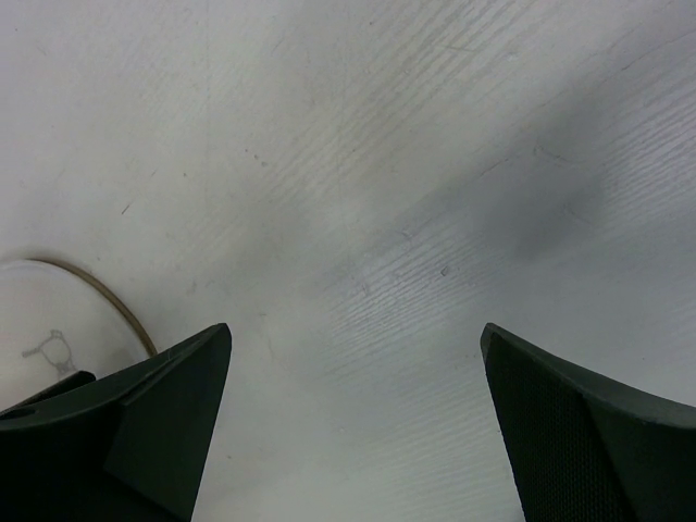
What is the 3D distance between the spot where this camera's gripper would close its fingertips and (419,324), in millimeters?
61

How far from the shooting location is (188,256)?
0.776 feet

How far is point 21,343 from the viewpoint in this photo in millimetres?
338

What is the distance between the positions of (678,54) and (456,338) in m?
0.13

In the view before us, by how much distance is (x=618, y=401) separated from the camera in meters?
0.08

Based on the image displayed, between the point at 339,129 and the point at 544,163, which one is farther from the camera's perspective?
the point at 339,129

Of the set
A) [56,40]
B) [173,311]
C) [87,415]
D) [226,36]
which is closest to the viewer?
[87,415]

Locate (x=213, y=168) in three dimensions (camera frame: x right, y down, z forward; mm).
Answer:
(-70, -49, 208)

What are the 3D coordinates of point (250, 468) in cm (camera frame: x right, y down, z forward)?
(-7.4, 14.0, 29.7)

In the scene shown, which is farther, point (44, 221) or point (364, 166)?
point (44, 221)

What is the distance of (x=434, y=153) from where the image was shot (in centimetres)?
16.8

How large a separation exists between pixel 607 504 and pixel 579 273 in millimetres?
110

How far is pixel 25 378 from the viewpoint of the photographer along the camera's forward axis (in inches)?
13.83

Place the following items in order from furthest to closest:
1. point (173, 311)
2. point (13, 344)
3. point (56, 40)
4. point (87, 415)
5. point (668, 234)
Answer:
point (13, 344)
point (173, 311)
point (56, 40)
point (668, 234)
point (87, 415)

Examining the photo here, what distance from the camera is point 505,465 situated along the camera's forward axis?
21.8 cm

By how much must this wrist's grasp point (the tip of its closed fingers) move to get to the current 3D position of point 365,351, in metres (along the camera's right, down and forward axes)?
(0.006, 0.025, 0.070)

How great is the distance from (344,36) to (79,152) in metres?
0.17

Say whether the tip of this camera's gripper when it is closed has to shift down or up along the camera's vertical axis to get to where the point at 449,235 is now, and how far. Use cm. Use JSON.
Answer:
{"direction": "up", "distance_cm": 3.1}

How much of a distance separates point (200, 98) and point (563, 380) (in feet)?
0.61

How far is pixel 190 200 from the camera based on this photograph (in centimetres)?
22.1

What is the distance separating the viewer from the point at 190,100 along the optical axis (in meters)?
0.20

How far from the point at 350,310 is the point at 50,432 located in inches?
6.15

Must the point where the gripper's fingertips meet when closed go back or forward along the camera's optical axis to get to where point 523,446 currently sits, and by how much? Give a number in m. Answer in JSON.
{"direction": "back", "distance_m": 0.040}

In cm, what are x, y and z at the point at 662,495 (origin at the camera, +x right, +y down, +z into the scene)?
(4.4, 3.3, 6.1)

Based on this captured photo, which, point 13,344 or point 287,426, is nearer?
point 287,426

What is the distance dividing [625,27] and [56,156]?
0.28 m

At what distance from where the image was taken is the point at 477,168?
0.17 m
